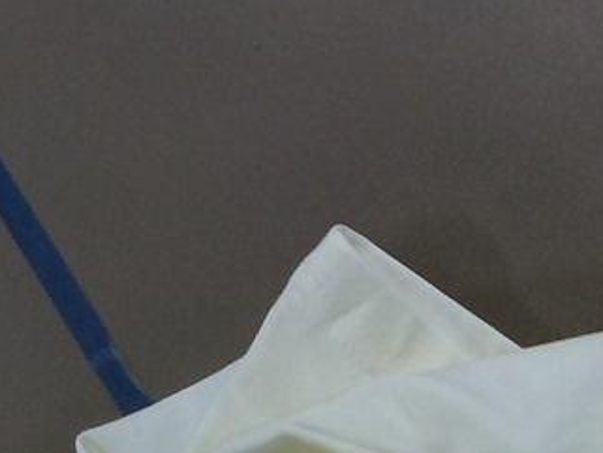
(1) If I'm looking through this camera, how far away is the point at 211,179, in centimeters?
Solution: It's about 25.1 centimeters away.
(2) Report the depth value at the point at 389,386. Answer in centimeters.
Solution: About 21.2 centimeters from the camera.
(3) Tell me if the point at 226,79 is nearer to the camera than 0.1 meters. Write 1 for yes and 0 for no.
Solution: 0
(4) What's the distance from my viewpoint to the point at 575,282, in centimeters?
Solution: That's 22.5 centimeters.
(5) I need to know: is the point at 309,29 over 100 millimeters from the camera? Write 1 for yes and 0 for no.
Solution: 1
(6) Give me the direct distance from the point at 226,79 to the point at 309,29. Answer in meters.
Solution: I get 0.028 meters.
